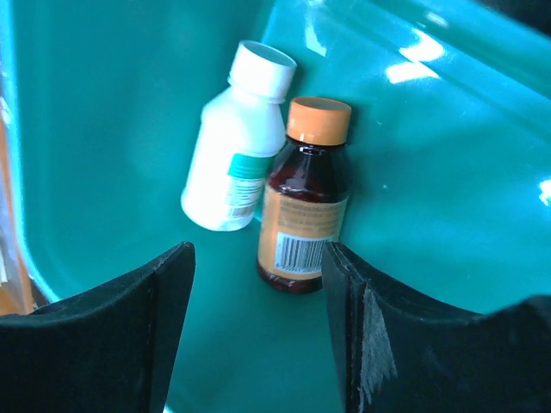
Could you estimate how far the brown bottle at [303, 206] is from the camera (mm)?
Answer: About 162mm
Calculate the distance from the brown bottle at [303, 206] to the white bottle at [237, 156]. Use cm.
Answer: About 4.2cm
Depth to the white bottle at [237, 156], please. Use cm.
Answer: About 17.1cm
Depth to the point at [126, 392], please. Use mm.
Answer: About 78mm
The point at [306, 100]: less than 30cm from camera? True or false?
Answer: True
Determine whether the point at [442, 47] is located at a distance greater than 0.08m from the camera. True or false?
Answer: True
